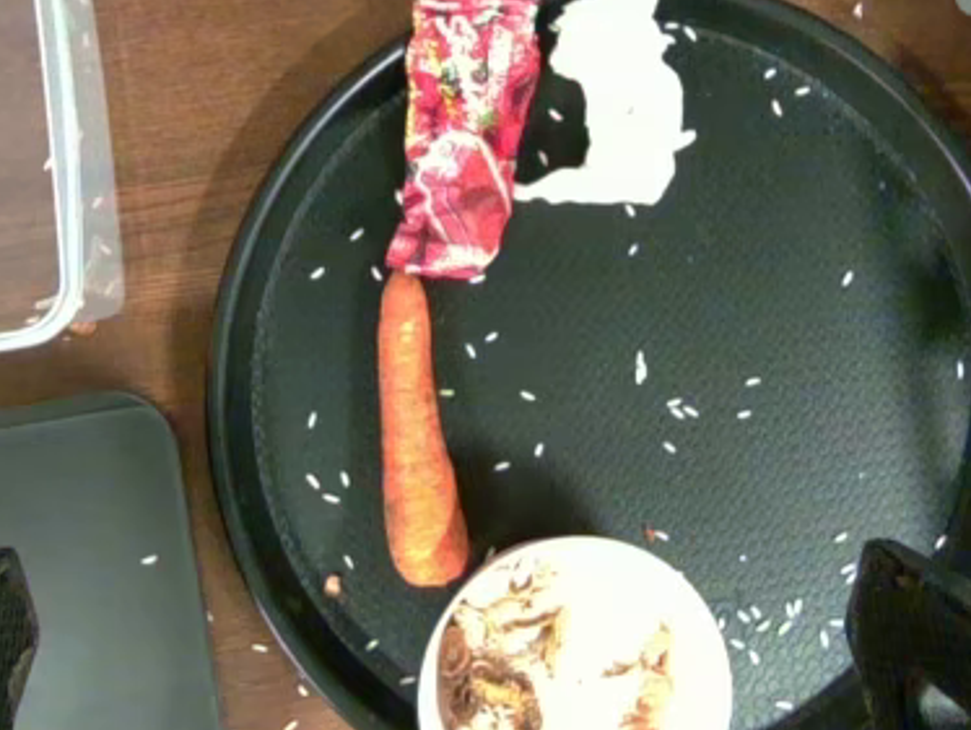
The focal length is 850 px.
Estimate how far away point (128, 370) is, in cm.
35.8
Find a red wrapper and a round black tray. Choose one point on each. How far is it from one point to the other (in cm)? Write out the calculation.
Red wrapper: pixel (473, 53), depth ≈ 35.0 cm
Round black tray: pixel (819, 279), depth ≈ 38.4 cm
Difference across the image ≈ 18.4 cm
Depth difference = 38.4 − 35.0 = 3.4 cm
Distance = √(difference across the image² + depth difference²) = √(18.4² + 3.4²) = 18.7 cm
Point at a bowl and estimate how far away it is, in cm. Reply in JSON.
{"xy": [621, 591], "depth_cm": 34.5}
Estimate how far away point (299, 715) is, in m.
0.357
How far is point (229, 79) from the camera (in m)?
0.369
